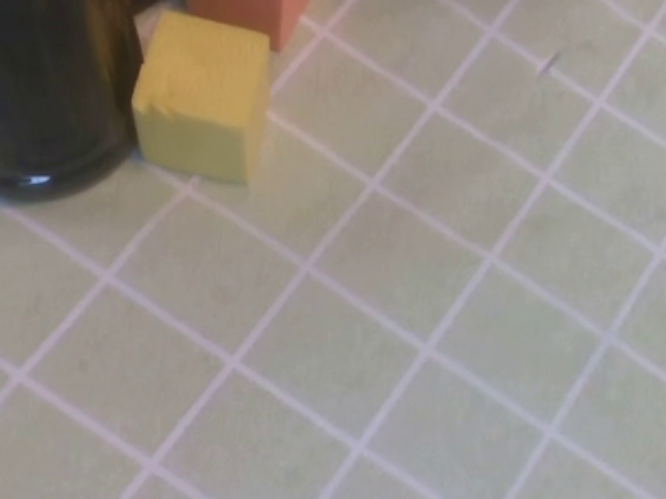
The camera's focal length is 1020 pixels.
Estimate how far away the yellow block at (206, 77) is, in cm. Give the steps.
Physical span ~ 4.9 cm
Edges: (185, 170), (219, 24)
Apparent span = sqrt((219 - 185)**2 + (170 - 24)**2) = 150 px
Depth = focal length * physical span / apparent span = 1020 * 4.9 / 150 = 33.3 cm
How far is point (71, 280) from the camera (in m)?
0.330
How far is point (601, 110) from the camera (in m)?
0.390
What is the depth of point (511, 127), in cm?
38.0
